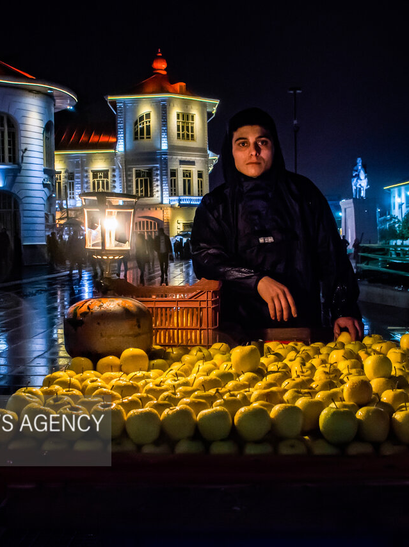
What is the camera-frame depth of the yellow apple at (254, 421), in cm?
252.0
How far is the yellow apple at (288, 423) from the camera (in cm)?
254.9
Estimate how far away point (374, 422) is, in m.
2.512
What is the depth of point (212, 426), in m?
2.521
